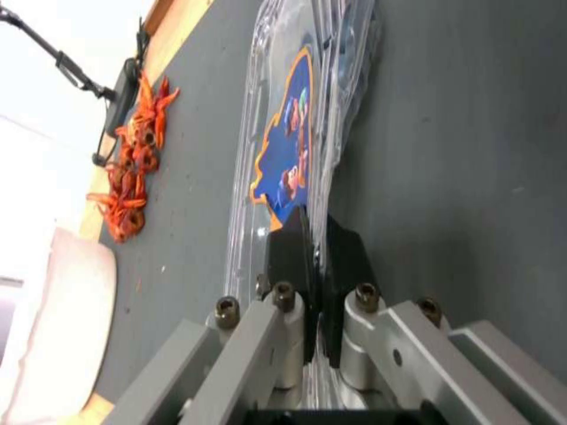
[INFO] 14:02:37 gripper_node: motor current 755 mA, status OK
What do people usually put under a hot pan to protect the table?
A trivet
How far is pixel (140, 326) to pixel (401, 227) in cm? A rough figure will do.
32
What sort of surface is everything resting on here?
A dark grey tabletop
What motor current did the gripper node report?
755 mA
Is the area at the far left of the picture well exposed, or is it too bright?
Too bright, washed out
I'd like to know the distance between the point at (282, 147) and pixel (501, 202). Measure in cm. A rough figure will do.
10
How far is pixel (310, 227) from where the picture was taken in cm? A rough figure will do.
12
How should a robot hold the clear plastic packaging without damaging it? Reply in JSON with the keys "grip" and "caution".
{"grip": "gentle, steady pinch", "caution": "thin plastic can crush or crack if squeezed hard"}
